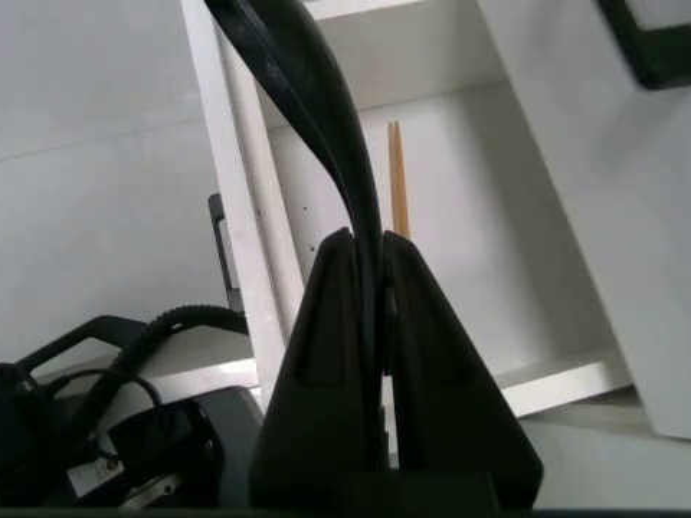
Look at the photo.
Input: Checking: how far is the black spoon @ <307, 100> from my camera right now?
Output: In camera coordinates, the black spoon @ <307, 100> has a depth of 9.7 centimeters.
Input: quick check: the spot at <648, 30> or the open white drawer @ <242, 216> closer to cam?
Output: Out of the spot at <648, 30> and the open white drawer @ <242, 216>, closest to the camera is the spot at <648, 30>.
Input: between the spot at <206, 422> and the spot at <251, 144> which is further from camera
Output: Of the two, the spot at <206, 422> and the spot at <251, 144>, the farther is the spot at <206, 422>.
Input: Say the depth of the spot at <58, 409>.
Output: The distance between the lens and the spot at <58, 409> is 49.6 centimeters.
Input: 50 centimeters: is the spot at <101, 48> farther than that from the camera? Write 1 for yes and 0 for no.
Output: 1
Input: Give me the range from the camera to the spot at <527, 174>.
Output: Relative to the camera, the spot at <527, 174> sits at a depth of 45.6 centimeters.
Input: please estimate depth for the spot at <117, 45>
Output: The spot at <117, 45> sits 90.2 centimeters from the camera.
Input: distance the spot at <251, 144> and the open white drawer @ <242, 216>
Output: The Euclidean distance from the spot at <251, 144> to the open white drawer @ <242, 216> measures 7.4 centimeters.
